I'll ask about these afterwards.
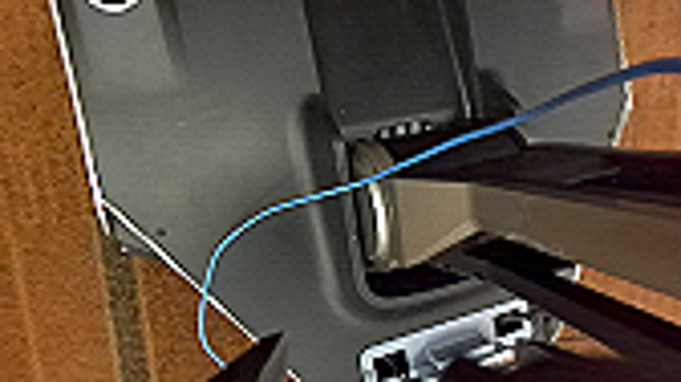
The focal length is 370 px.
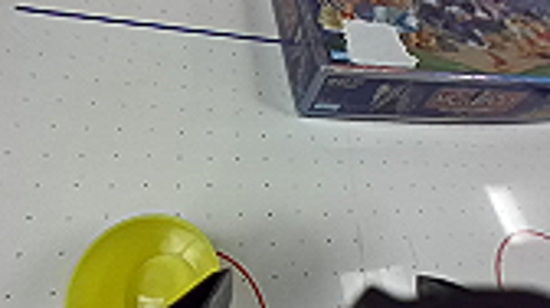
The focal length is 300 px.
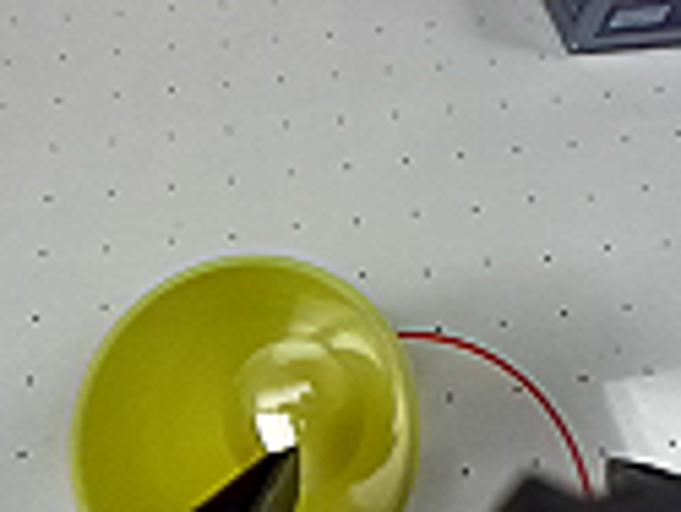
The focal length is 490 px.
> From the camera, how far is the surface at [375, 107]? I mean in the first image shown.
Its depth is about 421mm.
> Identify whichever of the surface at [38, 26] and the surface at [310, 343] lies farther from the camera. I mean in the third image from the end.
The more distant is the surface at [38, 26].
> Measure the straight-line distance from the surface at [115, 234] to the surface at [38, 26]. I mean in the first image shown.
417mm
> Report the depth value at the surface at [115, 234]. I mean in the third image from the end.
349mm.
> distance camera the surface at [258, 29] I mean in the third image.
The camera is 249mm from the surface at [258, 29].
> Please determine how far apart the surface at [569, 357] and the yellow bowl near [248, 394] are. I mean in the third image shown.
They're about 121mm apart.
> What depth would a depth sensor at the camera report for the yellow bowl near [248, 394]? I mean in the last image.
Approximately 179mm.
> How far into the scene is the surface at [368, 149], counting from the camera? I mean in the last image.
Looks like 221mm.
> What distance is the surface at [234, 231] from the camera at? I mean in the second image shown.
242mm or so.
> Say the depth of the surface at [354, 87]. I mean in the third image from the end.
417mm from the camera.
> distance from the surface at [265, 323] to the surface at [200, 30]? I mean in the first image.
It's about 293mm.
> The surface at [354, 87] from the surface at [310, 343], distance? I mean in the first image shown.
That's roughly 281mm.
